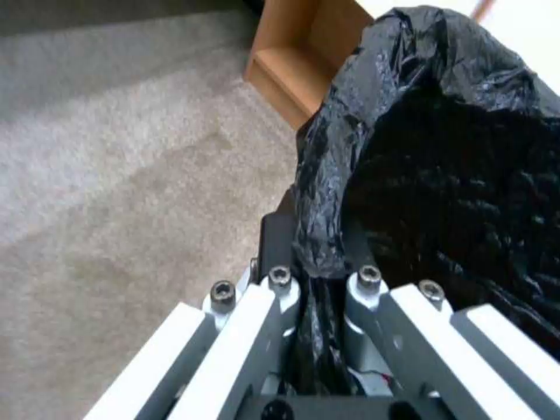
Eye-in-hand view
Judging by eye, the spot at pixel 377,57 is 11.9cm from the camera.
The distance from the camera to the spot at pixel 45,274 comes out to 35.5cm.
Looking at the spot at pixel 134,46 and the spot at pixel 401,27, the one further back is the spot at pixel 134,46.
